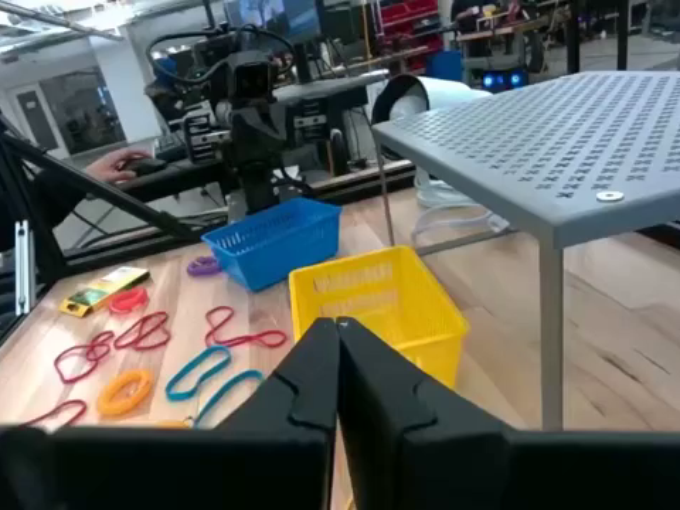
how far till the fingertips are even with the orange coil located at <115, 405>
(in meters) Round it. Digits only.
0.23
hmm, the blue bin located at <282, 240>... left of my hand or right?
left
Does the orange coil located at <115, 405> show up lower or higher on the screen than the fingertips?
Lower
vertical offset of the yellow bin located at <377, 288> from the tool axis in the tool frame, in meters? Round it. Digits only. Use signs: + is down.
0.11
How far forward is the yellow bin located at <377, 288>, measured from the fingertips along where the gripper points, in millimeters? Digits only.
282
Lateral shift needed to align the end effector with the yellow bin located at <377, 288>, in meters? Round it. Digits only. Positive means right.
0.07
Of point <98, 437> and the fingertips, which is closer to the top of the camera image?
The fingertips
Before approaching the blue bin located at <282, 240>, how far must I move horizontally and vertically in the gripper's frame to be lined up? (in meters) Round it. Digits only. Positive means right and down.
[-0.02, 0.11]
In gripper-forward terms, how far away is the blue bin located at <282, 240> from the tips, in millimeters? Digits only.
410
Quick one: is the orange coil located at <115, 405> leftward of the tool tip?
Yes
